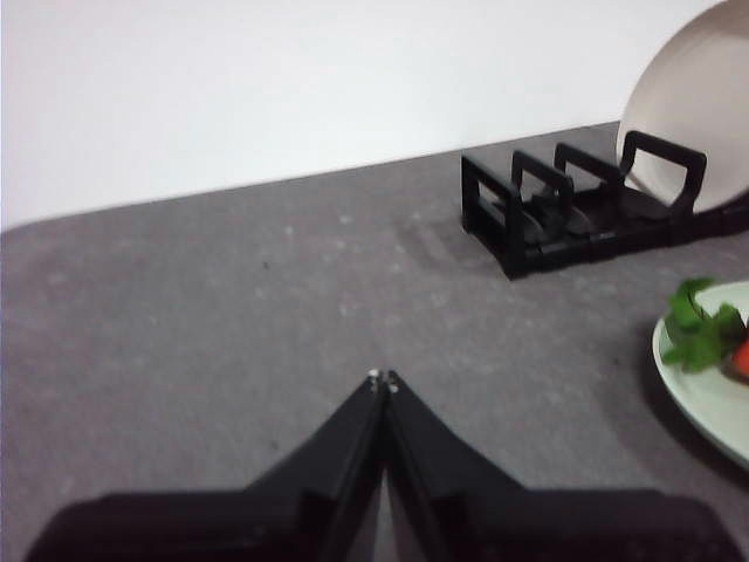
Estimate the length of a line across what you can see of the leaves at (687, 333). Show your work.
Actual size ≈ 4.7 cm
Edge pixels: (662, 355), (726, 302)
Size in the image = √((726 - 662)² + (355 - 302)²) = 83 px
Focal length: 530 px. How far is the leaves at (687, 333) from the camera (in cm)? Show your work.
Distance from the camera = focal length · actual size / size in the image = 530 · 4.7 / 83 = 30.0 cm
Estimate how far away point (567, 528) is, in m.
0.05
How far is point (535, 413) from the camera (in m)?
0.31
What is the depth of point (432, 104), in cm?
78.3
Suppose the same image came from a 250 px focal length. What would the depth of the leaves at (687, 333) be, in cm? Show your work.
Distance from the camera = focal length · actual size / size in the image = 250 · 4.7 / 83 = 14.2 cm
